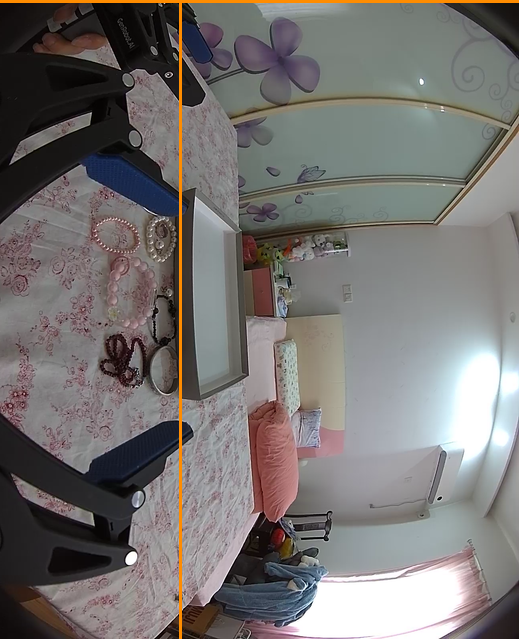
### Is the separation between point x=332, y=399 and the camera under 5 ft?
no

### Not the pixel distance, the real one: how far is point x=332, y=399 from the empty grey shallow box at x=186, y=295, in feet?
7.4 ft

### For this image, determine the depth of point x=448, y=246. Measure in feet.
6.6 ft

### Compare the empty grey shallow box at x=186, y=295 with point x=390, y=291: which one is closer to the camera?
the empty grey shallow box at x=186, y=295

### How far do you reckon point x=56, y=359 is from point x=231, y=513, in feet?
1.6 ft

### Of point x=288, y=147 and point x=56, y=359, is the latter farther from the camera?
no

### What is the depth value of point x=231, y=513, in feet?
1.4 ft

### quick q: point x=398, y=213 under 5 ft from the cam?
no

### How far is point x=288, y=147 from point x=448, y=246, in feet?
6.7 ft

